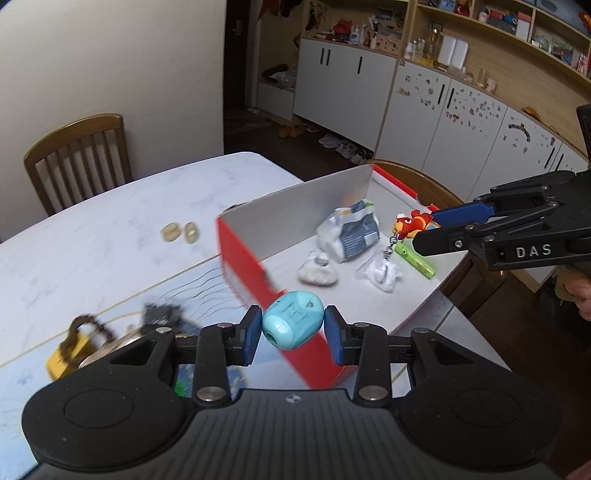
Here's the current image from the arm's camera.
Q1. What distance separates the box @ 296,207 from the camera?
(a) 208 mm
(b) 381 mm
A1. b

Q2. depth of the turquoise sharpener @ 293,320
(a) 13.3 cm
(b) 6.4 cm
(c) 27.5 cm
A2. a

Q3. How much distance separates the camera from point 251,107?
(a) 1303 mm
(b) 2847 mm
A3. b

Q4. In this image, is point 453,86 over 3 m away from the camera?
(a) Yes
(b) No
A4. b

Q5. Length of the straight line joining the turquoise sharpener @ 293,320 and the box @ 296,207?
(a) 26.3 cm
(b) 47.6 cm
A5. a

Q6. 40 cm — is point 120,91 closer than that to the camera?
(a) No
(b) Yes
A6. a

